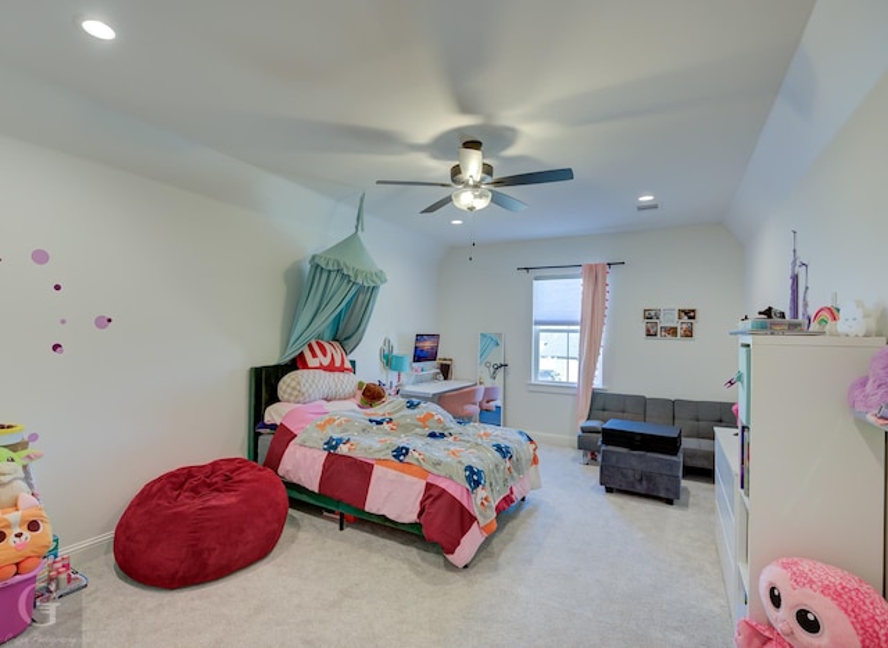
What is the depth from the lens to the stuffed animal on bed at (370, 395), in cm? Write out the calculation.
Edges: (359, 395), (386, 395)
Actual size across the line of sight: about 25.7 cm
Size in the image = 386 - 359 = 27 px
Focal length: about 430 px
Distance = focal length * actual size / size in the image = 430 * 25.7 / 27 = 409.3 cm
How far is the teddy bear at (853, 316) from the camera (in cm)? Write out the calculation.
Edges: (834, 322), (876, 322)
Actual size across the line of sight: about 16.3 cm
Size in the image = 876 - 834 = 42 px
Distance = focal length * actual size / size in the image = 430 * 16.3 / 42 = 166.9 cm
